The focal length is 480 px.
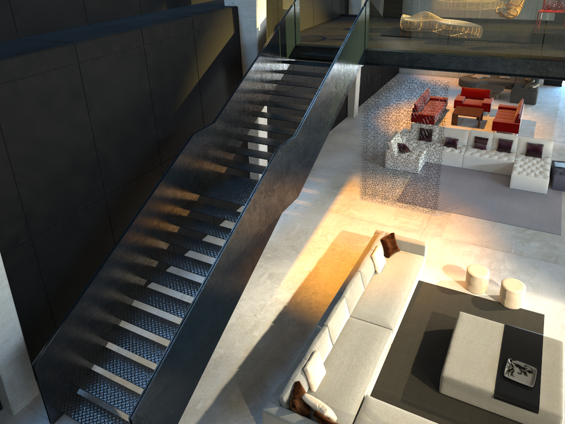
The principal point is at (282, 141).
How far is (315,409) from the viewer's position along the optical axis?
6.08 metres

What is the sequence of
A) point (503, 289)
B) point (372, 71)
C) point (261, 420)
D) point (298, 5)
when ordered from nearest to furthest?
point (261, 420), point (503, 289), point (298, 5), point (372, 71)

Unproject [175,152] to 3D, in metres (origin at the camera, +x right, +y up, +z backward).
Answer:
(-2.13, -0.23, -9.64)

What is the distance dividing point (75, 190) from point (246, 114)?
150 inches

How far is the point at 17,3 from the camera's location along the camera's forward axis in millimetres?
7700

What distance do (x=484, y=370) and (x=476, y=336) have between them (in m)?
0.65

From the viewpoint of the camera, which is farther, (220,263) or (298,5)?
(298,5)

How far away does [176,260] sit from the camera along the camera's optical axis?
808 cm

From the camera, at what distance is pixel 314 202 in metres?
12.3

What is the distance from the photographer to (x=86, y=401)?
693 cm

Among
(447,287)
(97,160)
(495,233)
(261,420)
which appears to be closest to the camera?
(261,420)

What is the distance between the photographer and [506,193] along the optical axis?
40.4 ft

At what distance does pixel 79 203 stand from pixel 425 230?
7268 mm

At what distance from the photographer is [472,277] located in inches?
348

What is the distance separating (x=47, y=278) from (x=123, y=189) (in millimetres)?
1860

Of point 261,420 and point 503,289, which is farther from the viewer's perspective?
point 503,289

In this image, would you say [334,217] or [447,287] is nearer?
[447,287]

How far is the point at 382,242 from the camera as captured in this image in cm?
937

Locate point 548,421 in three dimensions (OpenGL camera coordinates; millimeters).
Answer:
(3445, -3633, -6279)

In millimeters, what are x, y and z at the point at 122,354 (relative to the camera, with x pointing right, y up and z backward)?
(-2622, -3481, -7919)

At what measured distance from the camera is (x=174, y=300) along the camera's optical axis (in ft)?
25.1

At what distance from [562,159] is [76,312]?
43.7 feet

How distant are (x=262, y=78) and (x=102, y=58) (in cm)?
371
